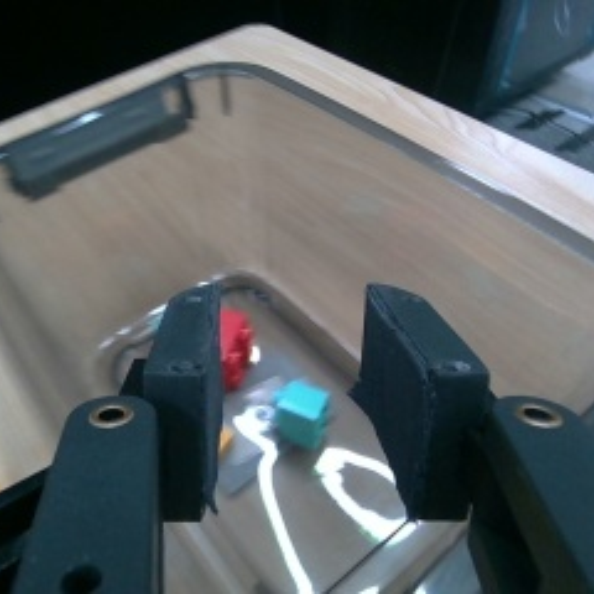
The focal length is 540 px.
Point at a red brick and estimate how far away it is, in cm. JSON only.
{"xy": [236, 347], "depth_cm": 27.6}
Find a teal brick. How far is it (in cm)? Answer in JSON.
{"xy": [303, 414], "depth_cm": 23.8}
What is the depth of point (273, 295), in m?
0.334
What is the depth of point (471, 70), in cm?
136.2
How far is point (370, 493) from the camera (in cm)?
24.9
